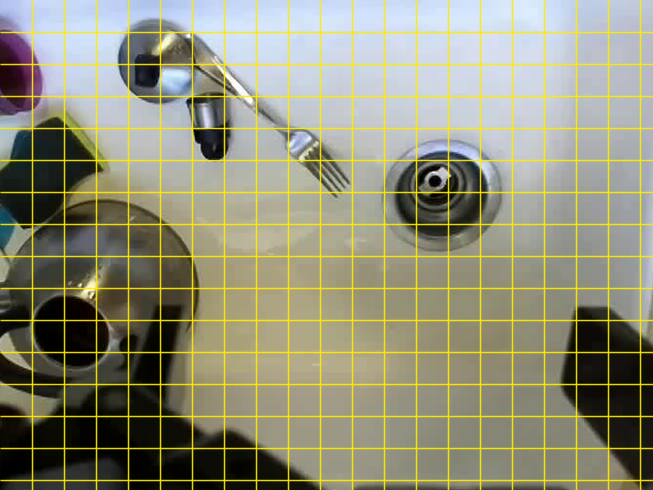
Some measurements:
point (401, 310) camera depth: 75.5 cm
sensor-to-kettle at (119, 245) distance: 67.0 cm
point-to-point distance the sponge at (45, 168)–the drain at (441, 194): 39.7 cm
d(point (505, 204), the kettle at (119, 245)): 37.5 cm
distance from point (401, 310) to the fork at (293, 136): 21.4 cm
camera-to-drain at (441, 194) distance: 71.5 cm
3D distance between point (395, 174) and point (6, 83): 39.4 cm
